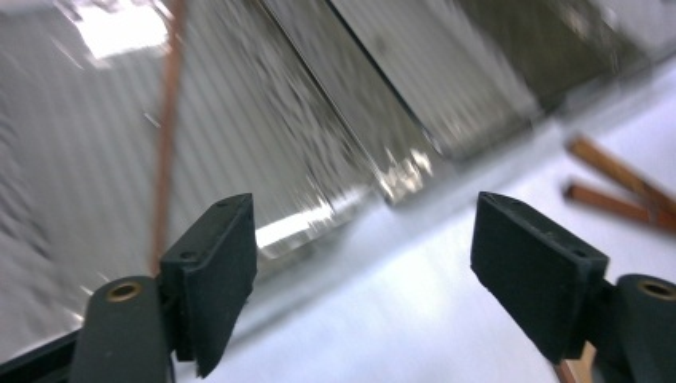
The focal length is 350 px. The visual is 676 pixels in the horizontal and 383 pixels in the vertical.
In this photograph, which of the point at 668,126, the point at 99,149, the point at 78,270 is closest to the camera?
the point at 78,270

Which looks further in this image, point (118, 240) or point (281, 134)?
point (281, 134)

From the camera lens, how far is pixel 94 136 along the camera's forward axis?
0.706 feet

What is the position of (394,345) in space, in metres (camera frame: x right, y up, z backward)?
(0.033, -0.088, -0.198)

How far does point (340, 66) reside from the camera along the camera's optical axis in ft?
0.683

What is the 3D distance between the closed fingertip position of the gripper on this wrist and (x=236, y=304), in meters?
0.049

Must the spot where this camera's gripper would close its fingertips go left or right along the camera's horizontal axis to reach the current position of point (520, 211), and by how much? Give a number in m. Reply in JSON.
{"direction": "right", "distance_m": 0.036}

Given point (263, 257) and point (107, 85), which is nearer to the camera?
point (263, 257)

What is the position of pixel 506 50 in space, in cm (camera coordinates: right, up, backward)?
(13.6, 11.4, -27.8)

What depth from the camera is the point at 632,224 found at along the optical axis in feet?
0.866

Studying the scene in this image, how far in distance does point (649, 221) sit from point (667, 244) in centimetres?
2.9

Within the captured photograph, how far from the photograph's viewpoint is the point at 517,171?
0.265 m

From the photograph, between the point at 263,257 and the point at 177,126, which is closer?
the point at 263,257

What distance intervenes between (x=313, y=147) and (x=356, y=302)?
105mm

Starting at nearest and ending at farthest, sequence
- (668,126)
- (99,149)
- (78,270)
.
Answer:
1. (78,270)
2. (99,149)
3. (668,126)

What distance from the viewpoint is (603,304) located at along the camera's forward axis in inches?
2.58

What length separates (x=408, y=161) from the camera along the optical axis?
0.617ft

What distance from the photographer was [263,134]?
0.237 m

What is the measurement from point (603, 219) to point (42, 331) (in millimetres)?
361

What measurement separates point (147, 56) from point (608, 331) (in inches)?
11.33

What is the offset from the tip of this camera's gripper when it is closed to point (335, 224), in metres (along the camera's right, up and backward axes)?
(-0.011, -0.013, -0.108)

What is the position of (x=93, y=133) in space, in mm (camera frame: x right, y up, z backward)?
(-154, 37, -216)

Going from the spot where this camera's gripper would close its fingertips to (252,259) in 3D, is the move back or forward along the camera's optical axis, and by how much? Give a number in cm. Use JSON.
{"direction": "back", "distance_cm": 1.7}

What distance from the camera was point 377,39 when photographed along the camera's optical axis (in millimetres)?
295

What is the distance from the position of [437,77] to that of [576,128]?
0.129m

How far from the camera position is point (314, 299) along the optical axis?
0.201 m

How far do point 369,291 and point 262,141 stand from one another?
0.393 ft
